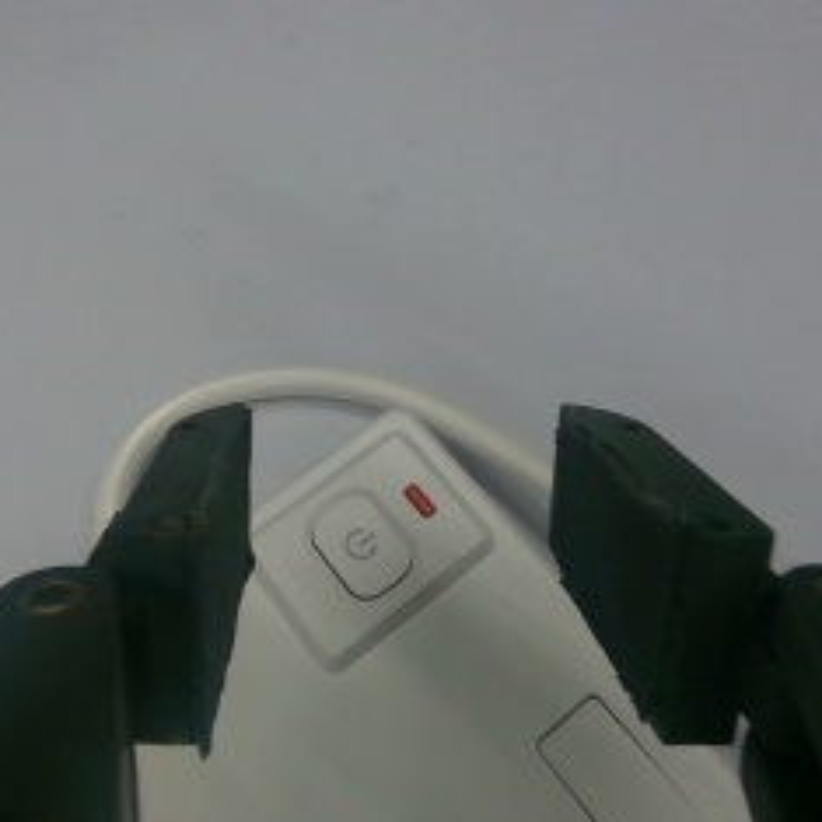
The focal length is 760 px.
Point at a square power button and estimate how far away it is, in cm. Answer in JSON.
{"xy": [358, 540], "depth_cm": 13.6}
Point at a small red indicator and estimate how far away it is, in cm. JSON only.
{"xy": [414, 494], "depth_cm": 13.9}
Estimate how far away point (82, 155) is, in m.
0.21
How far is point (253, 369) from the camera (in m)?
0.18
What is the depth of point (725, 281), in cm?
18.5
